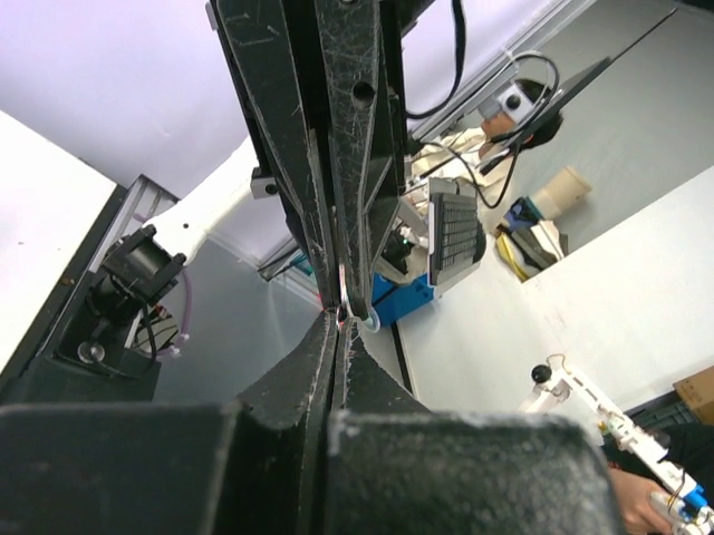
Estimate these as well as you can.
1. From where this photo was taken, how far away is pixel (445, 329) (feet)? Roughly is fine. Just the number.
9
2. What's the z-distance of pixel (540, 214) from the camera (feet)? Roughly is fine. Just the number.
9
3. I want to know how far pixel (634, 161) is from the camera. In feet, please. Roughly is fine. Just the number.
9
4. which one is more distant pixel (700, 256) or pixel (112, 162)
pixel (700, 256)
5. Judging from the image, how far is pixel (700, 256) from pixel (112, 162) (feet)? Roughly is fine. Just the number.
8
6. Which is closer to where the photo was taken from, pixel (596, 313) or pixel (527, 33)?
pixel (527, 33)
